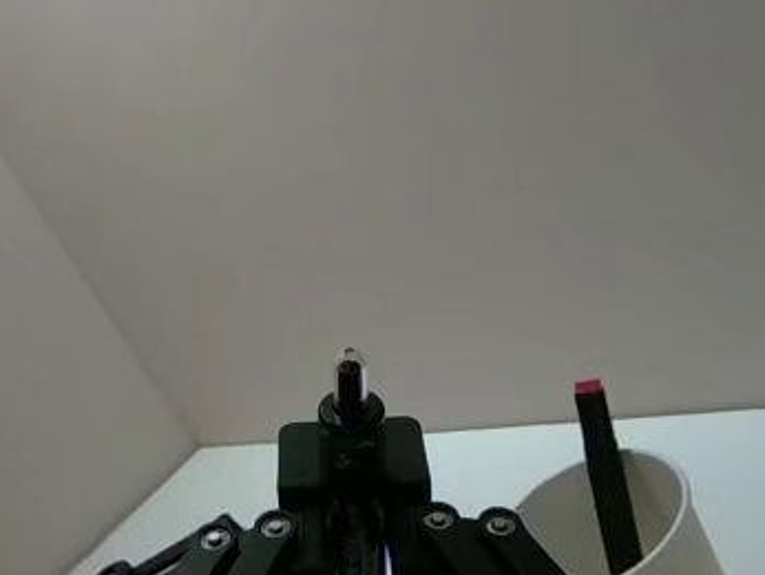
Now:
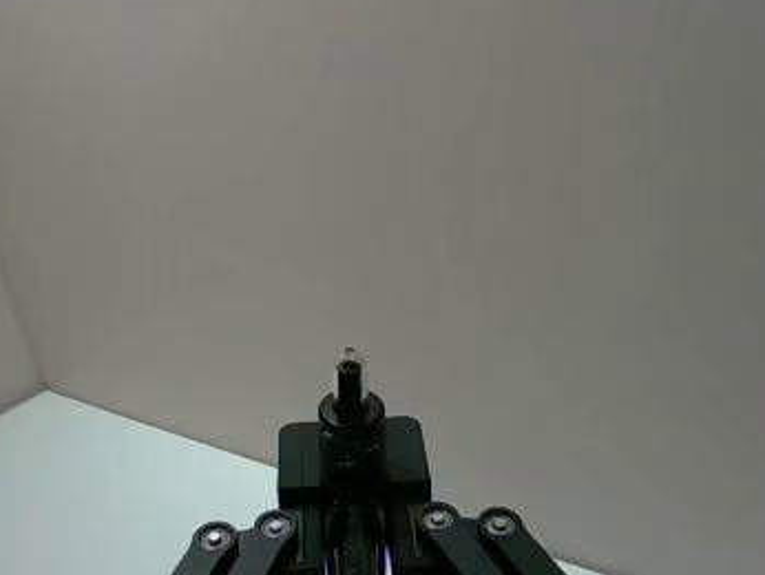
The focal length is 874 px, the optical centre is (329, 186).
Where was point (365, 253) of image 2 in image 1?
[446, 199]
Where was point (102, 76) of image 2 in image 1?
[174, 132]
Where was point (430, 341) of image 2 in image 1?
[526, 257]
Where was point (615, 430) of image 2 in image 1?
[711, 272]
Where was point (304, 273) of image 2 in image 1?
[398, 240]
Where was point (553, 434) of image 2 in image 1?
[660, 298]
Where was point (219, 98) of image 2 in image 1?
[281, 111]
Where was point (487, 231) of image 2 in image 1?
[544, 137]
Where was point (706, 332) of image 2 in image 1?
[756, 151]
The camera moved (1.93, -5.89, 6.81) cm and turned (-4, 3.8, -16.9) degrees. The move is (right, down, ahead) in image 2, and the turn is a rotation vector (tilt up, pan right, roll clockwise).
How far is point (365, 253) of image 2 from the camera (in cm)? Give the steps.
Match in image 1: (446, 199)
Lens distortion: small
Without the rotation = (446, 199) rotated by (4, -3.8, 16.9) degrees = (388, 164)
Shift in y = 164 − 253 = -89 px
Pixels from centre = 164 − 186 = -22 px
Depth = (focal length × move down − pixels from centre × move ahead) ÷ shift = (874 × (-5.89) − (-22) × 6.81) ÷ (-89) = (-5147.86 − (-149.82)) ÷ (-89) = -4998.04 ÷ (-89) = 56.2 cm
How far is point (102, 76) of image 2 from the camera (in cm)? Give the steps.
Match in image 1: (174, 132)
Lens distortion: small
Without the rotation = (174, 132) rotated by (4, -3.8, 16.9) degrees = (145, 18)
Shift in y = 18 − 76 = -58 px
Pixels from centre = 18 − 186 = -168 px
Depth = (focal length × move down − pixels from centre × move ahead) ÷ shift = (874 × (-5.89) − (-168) × 6.81) ÷ (-58) = (-5147.86 − (-1144.08)) ÷ (-58) = -4003.78 ÷ (-58) = 69.0 cm
